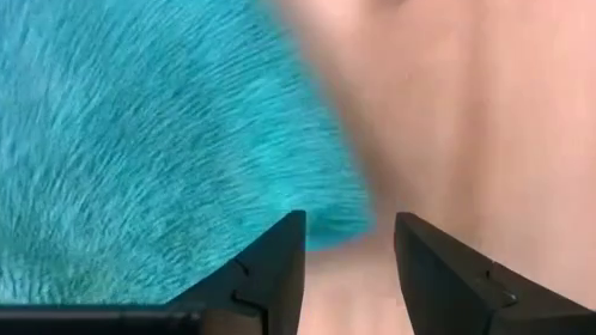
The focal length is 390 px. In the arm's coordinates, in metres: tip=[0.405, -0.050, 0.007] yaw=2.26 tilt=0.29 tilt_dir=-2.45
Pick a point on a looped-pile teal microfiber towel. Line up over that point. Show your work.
Looped-pile teal microfiber towel: at (140, 136)
Where the gripper would land: (355, 223)
Gap right in the picture ≈ -0.067 m
Gap up in the picture ≈ 0.027 m
Picture right, in the arm's axes = (cos(yaw), sin(yaw)) = (cos(2.26), sin(2.26)) = (-0.636, 0.772)
Picture up, in the arm's axes = (-sin(yaw), cos(yaw)) = (-0.772, -0.636)
Move = gap right * picture right + gap up * picture up = -0.067 * (-0.636, 0.772) + 0.027 * (-0.772, -0.636) = (0.022, -0.069) m
New position = tip + move = (0.405, -0.050) + (0.022, -0.069) = (0.427, -0.119) m
Distance to move = sqrt(0.022^2 + (-0.069)^2) = 0.072 m
Lined up before moving (within 0.02 m)? 0.072 >= 0.02, so no
